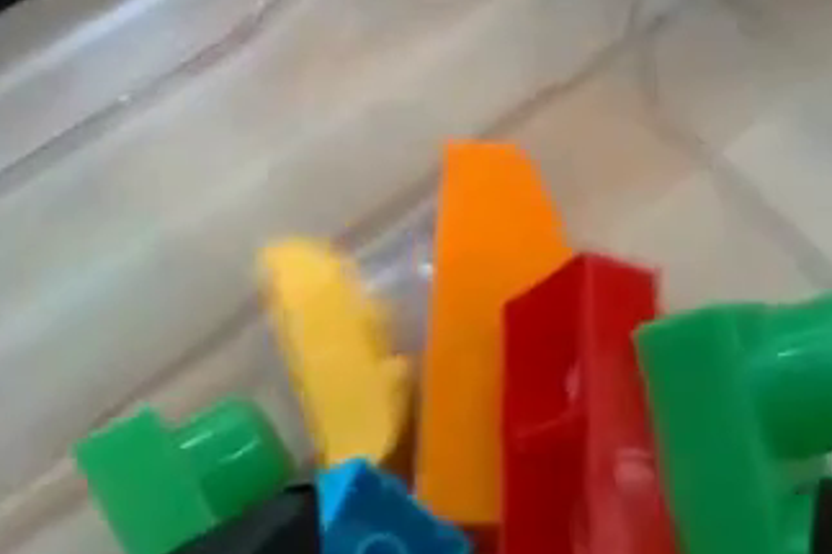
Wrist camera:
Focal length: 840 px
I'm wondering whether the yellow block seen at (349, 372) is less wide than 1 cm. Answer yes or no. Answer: No
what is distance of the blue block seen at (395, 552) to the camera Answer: 16 cm
